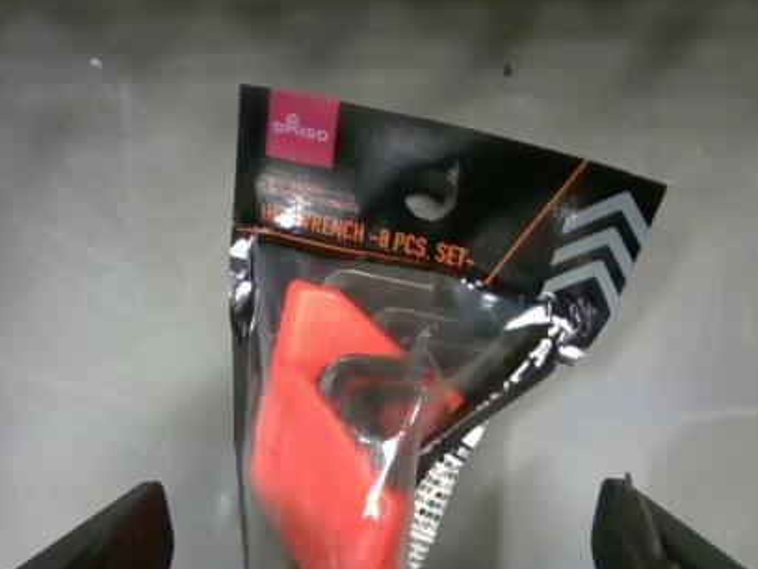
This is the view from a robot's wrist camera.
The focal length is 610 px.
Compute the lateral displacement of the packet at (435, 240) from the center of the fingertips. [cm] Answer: 1.1 cm to the right.
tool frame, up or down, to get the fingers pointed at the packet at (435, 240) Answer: Up.
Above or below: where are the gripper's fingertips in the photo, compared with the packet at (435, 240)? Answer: Below.
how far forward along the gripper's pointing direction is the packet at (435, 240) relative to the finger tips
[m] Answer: About 0.042 m.
